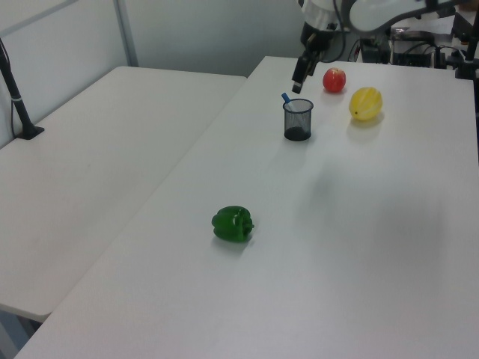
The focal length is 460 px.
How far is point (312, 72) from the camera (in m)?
1.169
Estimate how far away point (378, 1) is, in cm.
83.3
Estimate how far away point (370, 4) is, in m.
0.838
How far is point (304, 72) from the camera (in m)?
1.046
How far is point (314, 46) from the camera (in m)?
1.031
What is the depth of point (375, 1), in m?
0.834
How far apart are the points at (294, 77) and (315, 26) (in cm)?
12.4
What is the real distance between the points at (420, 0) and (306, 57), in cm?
28.7
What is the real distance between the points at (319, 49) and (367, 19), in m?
0.191
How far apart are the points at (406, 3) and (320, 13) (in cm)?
19.5
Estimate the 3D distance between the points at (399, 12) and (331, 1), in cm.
16.2
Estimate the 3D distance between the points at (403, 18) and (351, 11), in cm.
9.6
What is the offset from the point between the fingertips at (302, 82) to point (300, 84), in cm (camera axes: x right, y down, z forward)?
-1.3, 1.6, -5.2
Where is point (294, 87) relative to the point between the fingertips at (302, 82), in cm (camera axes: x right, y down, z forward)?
-2.7, 2.1, -4.9
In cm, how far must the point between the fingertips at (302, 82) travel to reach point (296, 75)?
7.3
